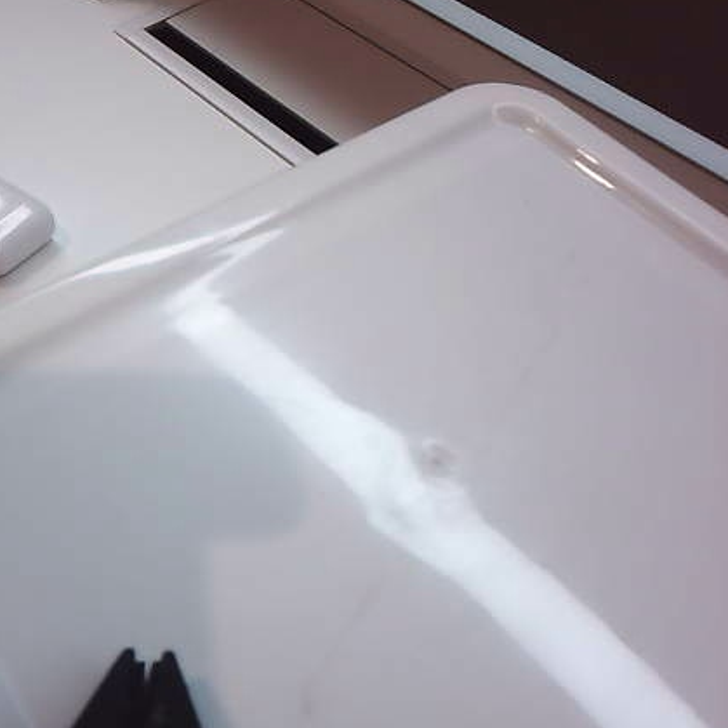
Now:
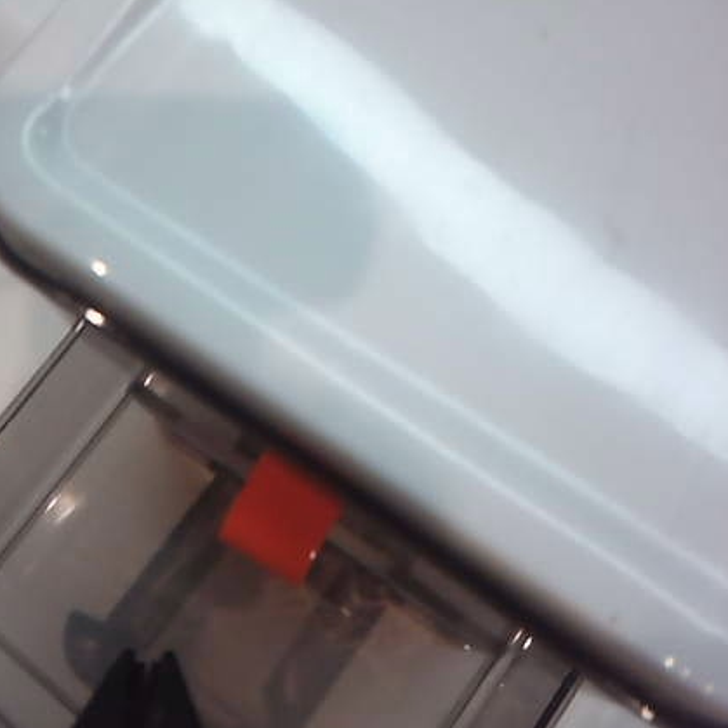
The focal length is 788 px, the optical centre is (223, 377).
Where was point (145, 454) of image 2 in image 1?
out of view
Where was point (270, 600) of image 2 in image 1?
out of view
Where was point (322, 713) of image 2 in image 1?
out of view
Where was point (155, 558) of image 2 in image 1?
out of view
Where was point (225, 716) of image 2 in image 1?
out of view
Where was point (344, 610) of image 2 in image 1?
out of view
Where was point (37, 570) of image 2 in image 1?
out of view
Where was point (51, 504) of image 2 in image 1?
out of view
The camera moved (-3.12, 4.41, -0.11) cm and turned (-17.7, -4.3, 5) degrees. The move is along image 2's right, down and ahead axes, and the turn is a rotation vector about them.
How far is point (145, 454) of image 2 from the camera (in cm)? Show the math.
Same point in image 1: out of view, so can't triangulate
Depth: about 26.8 cm
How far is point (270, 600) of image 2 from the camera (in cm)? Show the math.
Same point in image 1: out of view, so can't triangulate
Depth: about 25.1 cm
